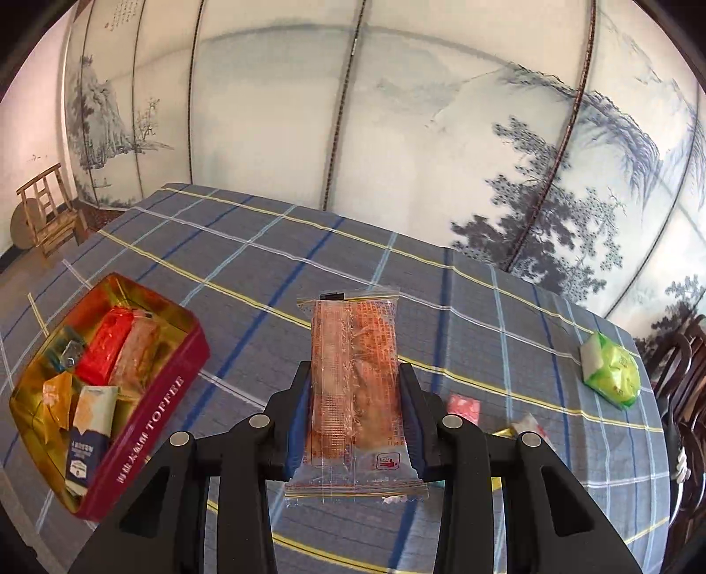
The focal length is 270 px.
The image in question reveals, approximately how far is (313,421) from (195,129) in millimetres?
896

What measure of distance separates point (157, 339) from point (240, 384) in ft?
0.345

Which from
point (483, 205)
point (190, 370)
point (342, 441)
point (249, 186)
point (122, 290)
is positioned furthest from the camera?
point (249, 186)

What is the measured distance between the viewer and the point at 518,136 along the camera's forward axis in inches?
16.58

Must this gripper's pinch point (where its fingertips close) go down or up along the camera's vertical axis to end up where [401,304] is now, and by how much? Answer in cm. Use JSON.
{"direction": "up", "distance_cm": 2.9}

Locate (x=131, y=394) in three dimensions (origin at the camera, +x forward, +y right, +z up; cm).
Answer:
(18.9, -22.1, -9.4)

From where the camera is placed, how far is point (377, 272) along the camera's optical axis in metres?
0.407

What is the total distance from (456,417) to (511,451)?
0.022 metres

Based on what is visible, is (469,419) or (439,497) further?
(469,419)

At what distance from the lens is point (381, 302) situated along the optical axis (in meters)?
0.137

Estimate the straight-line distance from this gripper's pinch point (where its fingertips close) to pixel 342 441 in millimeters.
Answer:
41

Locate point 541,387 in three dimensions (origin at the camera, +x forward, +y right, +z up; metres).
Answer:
(0.292, 0.256, -0.121)

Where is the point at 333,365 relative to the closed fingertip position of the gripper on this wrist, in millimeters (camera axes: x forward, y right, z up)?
(-18, -10, 9)

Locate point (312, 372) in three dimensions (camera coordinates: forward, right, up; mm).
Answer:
(109, -17, -30)

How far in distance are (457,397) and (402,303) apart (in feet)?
0.510

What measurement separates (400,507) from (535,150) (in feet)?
2.155

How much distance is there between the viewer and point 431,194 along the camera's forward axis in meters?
0.578

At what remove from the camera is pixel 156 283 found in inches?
12.10

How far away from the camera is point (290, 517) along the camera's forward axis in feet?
0.524

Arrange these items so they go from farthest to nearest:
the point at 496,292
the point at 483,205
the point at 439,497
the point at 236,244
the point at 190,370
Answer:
the point at 483,205
the point at 496,292
the point at 236,244
the point at 190,370
the point at 439,497

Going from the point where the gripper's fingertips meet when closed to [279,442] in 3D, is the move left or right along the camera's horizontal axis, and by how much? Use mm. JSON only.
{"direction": "left", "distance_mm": 22}

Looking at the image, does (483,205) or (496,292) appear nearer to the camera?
(496,292)

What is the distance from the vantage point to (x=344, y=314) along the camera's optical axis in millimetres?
128

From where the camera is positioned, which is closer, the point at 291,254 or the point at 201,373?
the point at 201,373

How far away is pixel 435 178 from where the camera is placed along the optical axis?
1.808ft

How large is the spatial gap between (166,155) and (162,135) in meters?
0.085

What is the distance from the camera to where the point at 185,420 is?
197 mm
